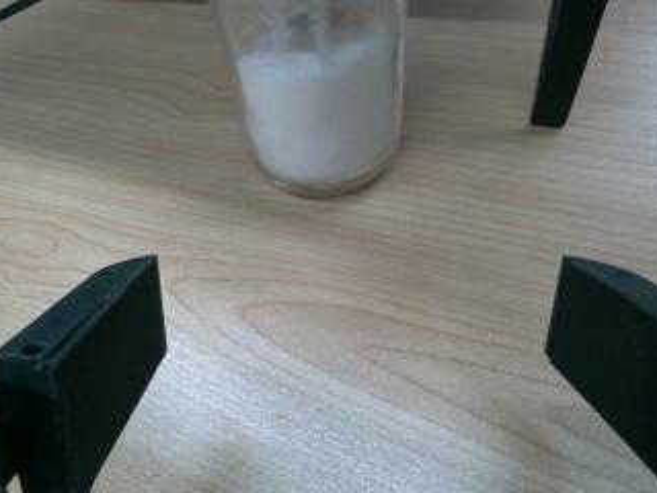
Can you see the white powder? (yes/no)

Yes.

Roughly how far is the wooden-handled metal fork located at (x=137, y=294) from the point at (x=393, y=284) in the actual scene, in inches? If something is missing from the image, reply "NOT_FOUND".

NOT_FOUND

How far do you reckon the point at (x=337, y=171) is from the point at (x=118, y=153), in inches?

5.7

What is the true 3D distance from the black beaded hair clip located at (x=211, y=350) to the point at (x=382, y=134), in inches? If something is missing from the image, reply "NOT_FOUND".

NOT_FOUND

